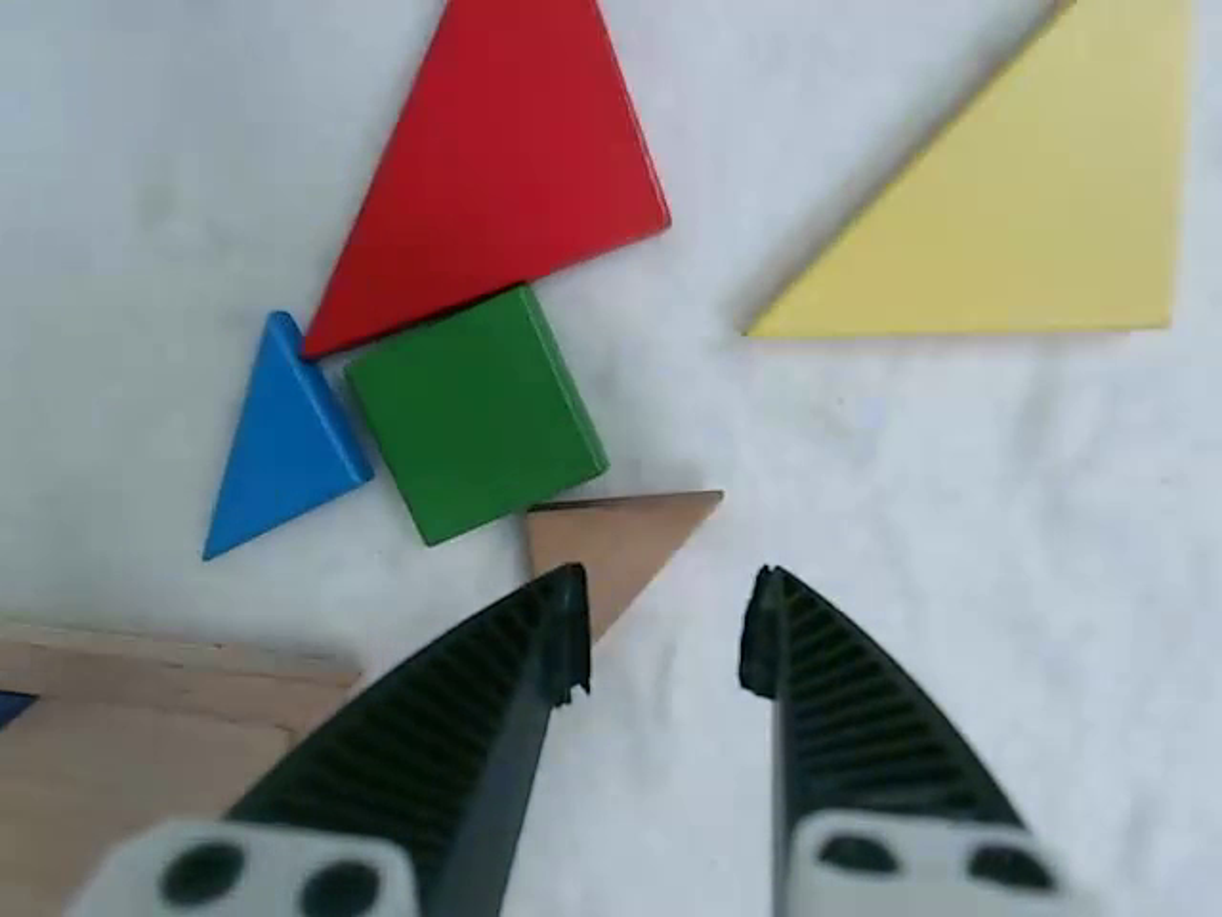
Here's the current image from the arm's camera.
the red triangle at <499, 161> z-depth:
146 millimeters.
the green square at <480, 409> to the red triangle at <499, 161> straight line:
42 millimeters.
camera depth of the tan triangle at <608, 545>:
156 millimeters.
